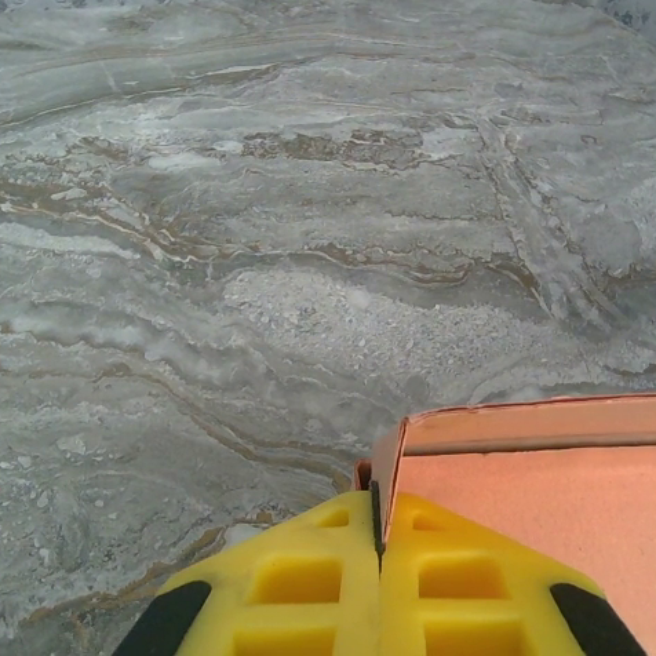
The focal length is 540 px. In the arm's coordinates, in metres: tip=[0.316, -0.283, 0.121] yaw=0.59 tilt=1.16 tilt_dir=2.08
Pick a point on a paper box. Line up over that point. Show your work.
Paper box: pixel (615, 505)
Going straight down, the gripper lands at: (316, 646)
Gap right in the image ≈ 0.045 m
Gap up in the image ≈ 0.007 m
Image right, in the arm's axes = (cos(yaw), sin(yaw)) = (cos(0.59), sin(0.59)) = (0.831, 0.556)
Image up, in the arm's axes = (-sin(yaw), cos(yaw)) = (-0.556, 0.831)
Move = gap right × image right + gap up × image up = 0.045 × (0.831, 0.556) + 0.007 × (-0.556, 0.831) = (0.034, 0.031) m
Target = tip + move = (0.316, -0.283) + (0.034, 0.031) = (0.350, -0.252) m
Length of the move = √(0.034² + 0.031²) = 0.046 m
Already lined up (within 0.02 m)? 0.046 ≥ 0.02, so no
